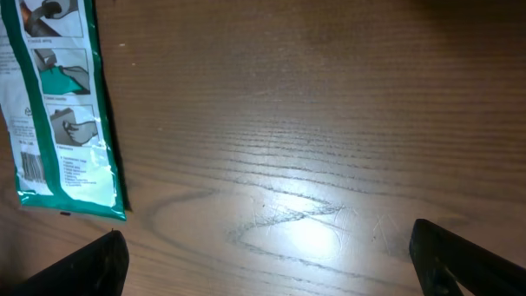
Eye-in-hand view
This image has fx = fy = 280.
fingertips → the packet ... 26.0 centimetres
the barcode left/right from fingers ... left by 23.7 centimetres
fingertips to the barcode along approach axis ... 18.1 centimetres
